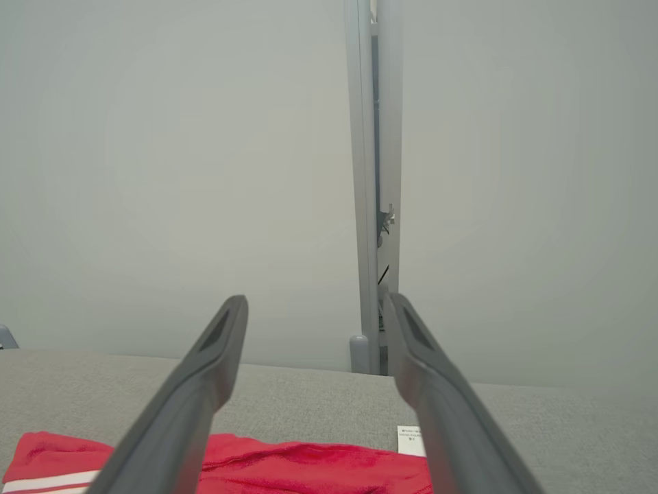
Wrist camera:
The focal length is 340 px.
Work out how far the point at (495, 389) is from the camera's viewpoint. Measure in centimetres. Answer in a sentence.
The camera is separated from the point at (495, 389) by 36.5cm.
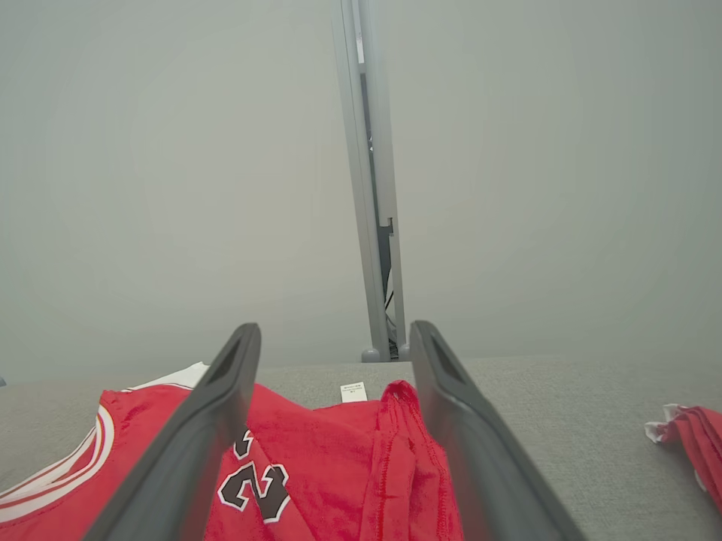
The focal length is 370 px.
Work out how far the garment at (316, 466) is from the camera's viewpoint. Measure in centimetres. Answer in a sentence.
The camera is separated from the garment at (316, 466) by 27.3cm.
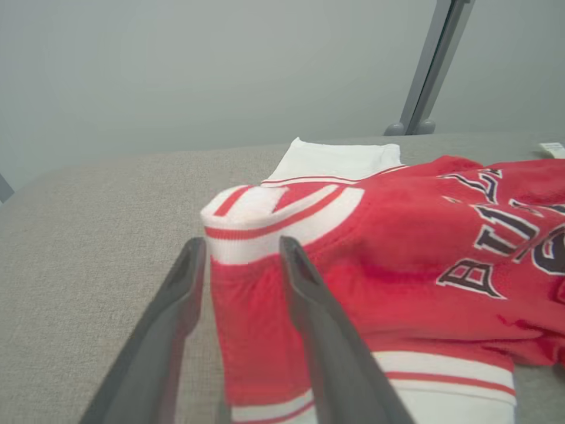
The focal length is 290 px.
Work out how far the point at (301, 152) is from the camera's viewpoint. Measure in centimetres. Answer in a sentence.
The camera is separated from the point at (301, 152) by 35.9cm.
